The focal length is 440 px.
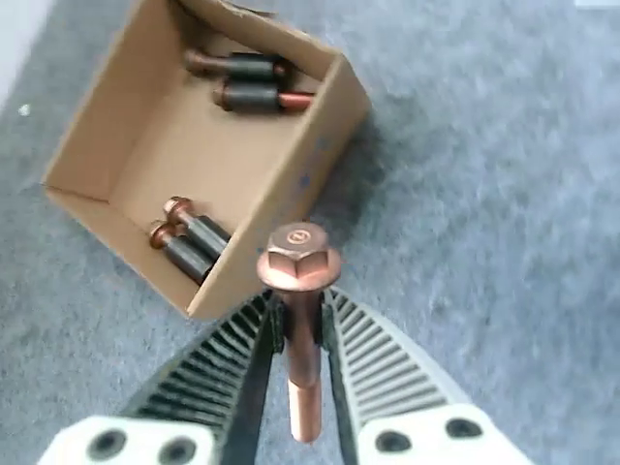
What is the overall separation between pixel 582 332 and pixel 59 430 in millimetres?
335

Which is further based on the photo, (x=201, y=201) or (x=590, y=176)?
(x=201, y=201)

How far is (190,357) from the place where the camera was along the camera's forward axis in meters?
0.097

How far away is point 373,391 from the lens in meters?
0.087

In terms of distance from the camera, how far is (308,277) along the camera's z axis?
0.372 ft

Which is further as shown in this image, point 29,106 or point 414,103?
point 29,106

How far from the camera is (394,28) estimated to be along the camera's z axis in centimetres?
26.2

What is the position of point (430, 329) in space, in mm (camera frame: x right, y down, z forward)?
(63, 51, 228)

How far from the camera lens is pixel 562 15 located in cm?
22.7

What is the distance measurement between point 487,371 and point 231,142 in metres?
0.205

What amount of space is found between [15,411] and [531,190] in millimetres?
385

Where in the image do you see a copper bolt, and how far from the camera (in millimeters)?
[301, 281], 113 millimeters

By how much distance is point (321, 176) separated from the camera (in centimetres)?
25.5

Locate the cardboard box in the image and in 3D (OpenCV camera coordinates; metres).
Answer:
(312, 160), at (0.001, -0.039, 0.237)

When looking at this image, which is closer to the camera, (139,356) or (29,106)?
(139,356)

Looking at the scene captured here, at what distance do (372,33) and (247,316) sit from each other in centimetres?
21.5

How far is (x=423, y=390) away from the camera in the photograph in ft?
0.278

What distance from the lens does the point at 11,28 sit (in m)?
0.374

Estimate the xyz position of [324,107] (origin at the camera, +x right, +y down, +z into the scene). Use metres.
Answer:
(0.007, -0.063, 0.219)
